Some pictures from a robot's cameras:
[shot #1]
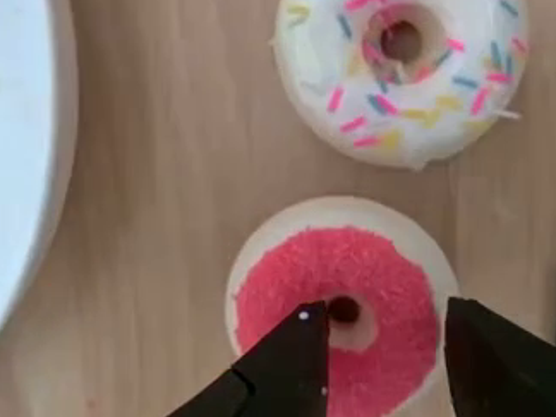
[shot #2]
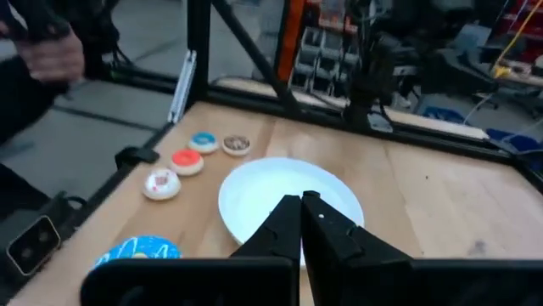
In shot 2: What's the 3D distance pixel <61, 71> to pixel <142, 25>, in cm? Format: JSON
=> {"value_cm": 361.1}
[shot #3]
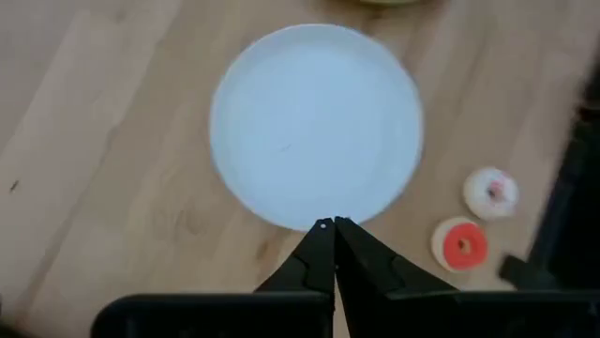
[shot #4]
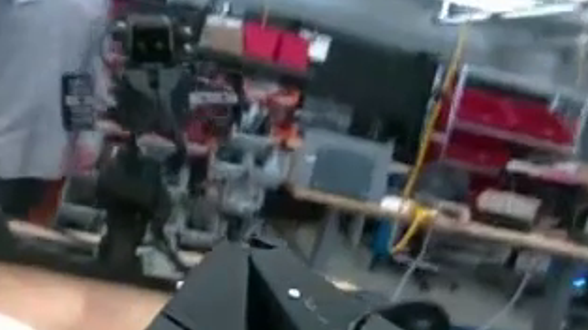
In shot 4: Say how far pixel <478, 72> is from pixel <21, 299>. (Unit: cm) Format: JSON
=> {"value_cm": 436.5}
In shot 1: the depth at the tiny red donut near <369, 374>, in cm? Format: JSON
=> {"value_cm": 10.7}
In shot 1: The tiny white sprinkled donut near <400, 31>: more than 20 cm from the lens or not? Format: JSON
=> {"value": false}
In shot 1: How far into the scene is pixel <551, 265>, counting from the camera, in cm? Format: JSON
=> {"value_cm": 12.3}
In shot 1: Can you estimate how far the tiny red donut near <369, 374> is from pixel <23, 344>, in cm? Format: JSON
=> {"value_cm": 10.0}
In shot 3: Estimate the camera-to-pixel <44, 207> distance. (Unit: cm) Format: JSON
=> {"value_cm": 29.6}
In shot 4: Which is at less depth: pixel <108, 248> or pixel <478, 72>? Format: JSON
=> {"value": "pixel <108, 248>"}
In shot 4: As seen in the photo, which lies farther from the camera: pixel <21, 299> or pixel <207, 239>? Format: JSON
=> {"value": "pixel <207, 239>"}
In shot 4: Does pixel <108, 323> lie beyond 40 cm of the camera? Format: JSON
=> {"value": true}
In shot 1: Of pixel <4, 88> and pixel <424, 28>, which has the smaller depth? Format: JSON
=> {"value": "pixel <424, 28>"}
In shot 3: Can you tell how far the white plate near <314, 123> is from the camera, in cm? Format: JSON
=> {"value_cm": 29.8}
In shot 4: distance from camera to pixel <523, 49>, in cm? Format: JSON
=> {"value_cm": 460.7}
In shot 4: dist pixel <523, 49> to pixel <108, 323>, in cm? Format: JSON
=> {"value_cm": 448.3}
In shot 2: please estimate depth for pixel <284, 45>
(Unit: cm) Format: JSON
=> {"value_cm": 232.1}
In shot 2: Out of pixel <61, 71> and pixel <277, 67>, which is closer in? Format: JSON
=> {"value": "pixel <61, 71>"}
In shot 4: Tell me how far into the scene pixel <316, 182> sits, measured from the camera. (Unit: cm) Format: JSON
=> {"value_cm": 240.5}
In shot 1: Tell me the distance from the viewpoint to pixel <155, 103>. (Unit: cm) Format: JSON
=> {"value_cm": 13.6}
